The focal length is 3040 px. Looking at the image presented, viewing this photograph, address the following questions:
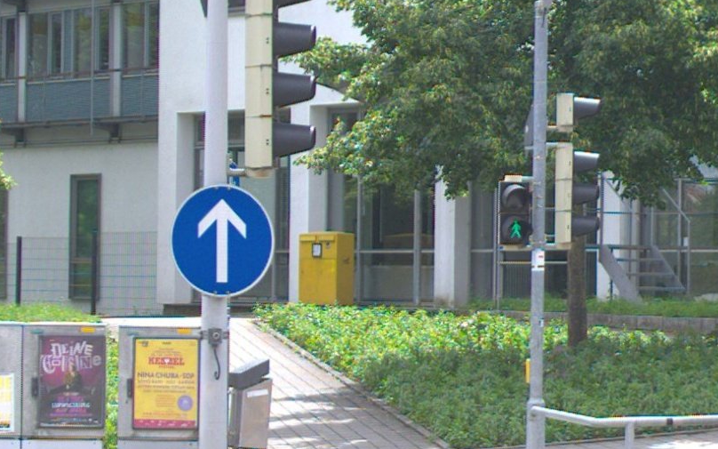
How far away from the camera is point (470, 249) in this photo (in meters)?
49.4

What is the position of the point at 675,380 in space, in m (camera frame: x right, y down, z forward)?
(3.37, 1.64, 32.23)

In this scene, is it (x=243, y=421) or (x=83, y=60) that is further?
(x=83, y=60)

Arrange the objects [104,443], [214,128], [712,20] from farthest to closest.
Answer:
[214,128], [712,20], [104,443]

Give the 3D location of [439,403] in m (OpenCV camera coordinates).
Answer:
(0.86, 1.91, 32.63)

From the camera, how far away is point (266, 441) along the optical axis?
29.1 meters

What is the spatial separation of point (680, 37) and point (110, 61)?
39172 millimetres

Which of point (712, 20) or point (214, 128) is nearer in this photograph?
point (712, 20)

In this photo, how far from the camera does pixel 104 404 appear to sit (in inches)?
1156

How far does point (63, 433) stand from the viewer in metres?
29.4

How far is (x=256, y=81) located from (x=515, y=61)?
66.5 feet

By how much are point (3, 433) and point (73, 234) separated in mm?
41744

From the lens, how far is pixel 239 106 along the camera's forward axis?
5419 centimetres

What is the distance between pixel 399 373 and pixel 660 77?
4.72 metres

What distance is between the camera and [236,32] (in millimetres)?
54365

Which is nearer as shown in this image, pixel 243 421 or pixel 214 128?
pixel 243 421

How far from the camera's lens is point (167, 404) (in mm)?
29374

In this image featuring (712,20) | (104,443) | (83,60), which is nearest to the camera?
(104,443)

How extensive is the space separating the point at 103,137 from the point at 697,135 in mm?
38522

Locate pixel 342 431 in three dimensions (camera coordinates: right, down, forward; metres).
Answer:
(-0.17, 2.15, 31.78)

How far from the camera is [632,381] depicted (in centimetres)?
3225

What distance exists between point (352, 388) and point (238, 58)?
62.9ft

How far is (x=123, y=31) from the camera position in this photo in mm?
68750
